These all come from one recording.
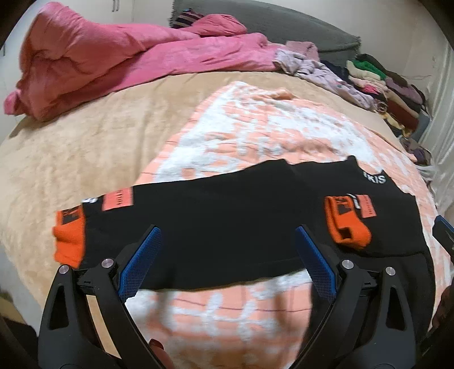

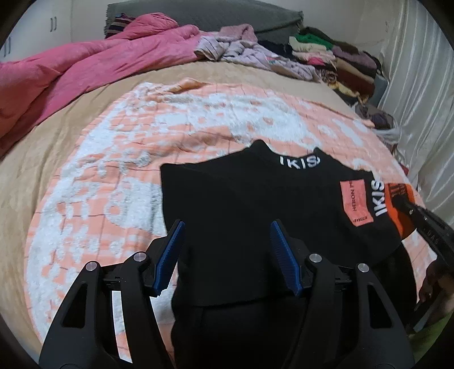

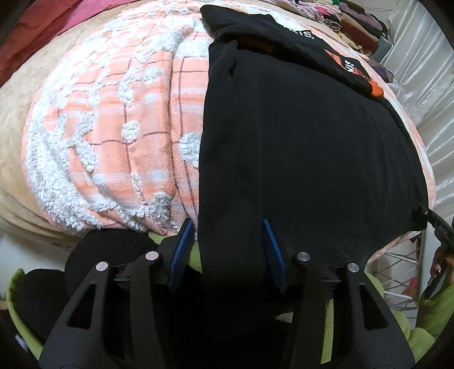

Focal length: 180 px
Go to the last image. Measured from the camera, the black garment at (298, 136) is thirteen centimetres away.
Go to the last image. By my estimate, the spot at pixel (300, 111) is fourteen centimetres from the camera.
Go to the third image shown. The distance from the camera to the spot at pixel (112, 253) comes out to ten centimetres.
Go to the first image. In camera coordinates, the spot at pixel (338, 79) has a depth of seventy-seven centimetres.
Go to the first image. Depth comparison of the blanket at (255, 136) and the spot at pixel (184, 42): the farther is the spot at pixel (184, 42).
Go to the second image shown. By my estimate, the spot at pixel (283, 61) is seventy-seven centimetres from the camera.
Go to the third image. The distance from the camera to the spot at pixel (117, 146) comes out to eleven centimetres.
